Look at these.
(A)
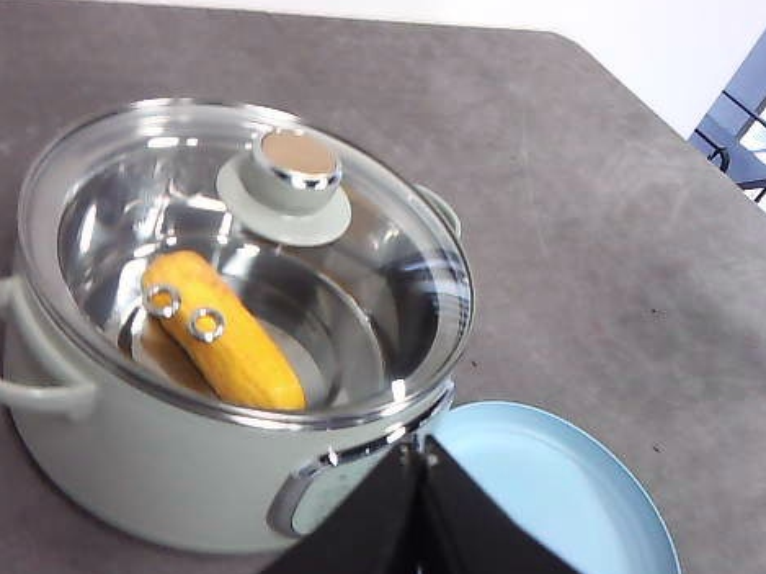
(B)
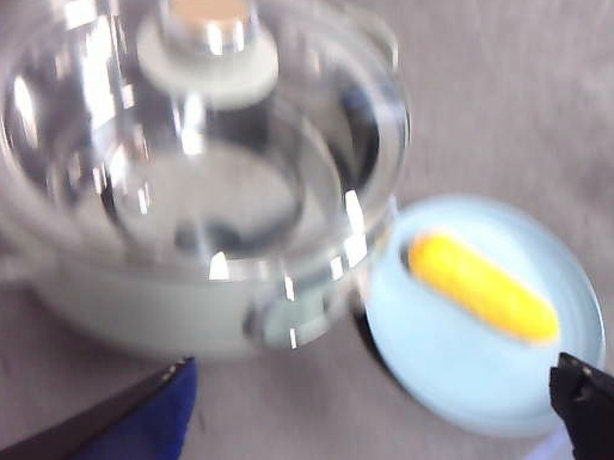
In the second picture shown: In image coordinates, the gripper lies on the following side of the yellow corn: left.
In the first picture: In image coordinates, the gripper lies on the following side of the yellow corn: right.
